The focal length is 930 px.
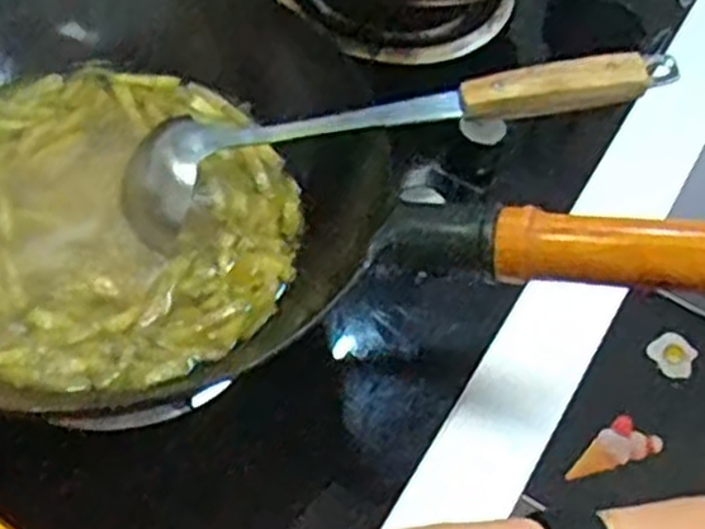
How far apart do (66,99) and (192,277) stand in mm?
164

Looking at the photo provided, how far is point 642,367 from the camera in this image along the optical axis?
1.596m

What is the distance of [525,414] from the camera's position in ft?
1.969

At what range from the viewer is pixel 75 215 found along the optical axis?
55.6 cm

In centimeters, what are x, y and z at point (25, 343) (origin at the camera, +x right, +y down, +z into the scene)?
(-18.1, 4.3, 50.4)

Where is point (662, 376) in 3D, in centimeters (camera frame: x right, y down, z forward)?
(51.8, 18.9, 159.4)

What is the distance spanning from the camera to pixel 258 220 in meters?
0.579

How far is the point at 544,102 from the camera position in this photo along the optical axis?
21.19 inches

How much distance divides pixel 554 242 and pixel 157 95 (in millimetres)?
305

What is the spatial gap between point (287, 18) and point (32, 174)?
34.0cm

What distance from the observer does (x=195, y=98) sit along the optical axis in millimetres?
625

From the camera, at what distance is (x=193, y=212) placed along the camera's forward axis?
566 millimetres

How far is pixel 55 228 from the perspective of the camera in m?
0.551

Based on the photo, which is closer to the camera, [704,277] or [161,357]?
[704,277]

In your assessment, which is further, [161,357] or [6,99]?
[6,99]

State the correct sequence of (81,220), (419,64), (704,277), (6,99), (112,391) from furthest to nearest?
(419,64), (6,99), (81,220), (112,391), (704,277)

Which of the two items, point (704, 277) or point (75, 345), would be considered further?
point (75, 345)

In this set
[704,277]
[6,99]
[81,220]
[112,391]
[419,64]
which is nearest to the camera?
[704,277]

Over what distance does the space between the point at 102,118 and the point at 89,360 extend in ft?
0.585

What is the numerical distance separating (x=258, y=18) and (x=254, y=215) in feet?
1.083

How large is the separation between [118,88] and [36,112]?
2.26 inches

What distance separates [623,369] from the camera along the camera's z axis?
1.595 m

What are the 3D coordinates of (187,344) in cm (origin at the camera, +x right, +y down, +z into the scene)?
(-9.2, 4.4, 51.0)
